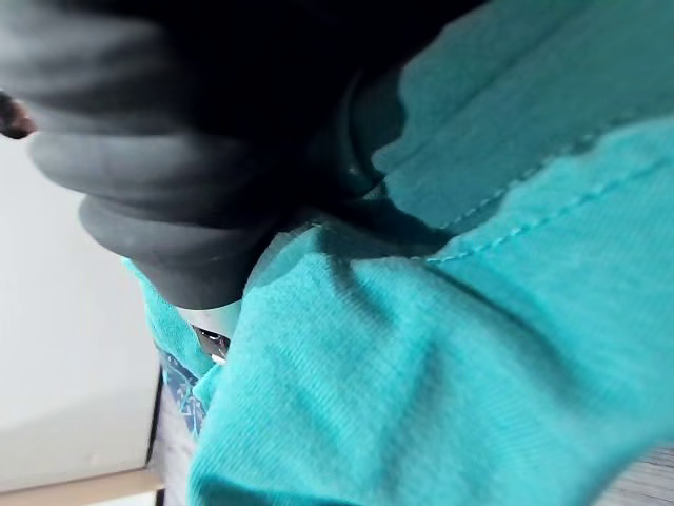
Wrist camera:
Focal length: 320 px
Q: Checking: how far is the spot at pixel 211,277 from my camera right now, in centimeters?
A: 7.4
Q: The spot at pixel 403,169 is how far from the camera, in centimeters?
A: 6.8
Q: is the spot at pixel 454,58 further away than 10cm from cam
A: no
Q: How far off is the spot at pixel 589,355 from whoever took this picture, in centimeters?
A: 4.5
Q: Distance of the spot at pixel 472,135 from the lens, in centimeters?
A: 6.0
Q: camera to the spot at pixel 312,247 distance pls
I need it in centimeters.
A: 6.2
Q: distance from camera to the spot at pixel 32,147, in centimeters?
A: 6.2
